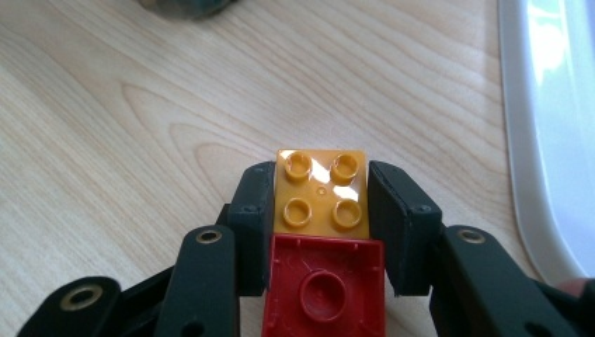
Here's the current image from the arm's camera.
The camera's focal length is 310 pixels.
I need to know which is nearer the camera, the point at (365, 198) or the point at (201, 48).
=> the point at (365, 198)
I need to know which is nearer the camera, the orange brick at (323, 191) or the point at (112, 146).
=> the orange brick at (323, 191)
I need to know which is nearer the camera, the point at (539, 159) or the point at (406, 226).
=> the point at (406, 226)
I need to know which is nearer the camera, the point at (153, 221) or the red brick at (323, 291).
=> the red brick at (323, 291)
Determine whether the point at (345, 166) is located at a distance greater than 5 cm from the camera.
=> yes
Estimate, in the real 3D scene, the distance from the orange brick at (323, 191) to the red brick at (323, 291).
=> 2.8 cm
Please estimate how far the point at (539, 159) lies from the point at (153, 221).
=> 14.0 cm
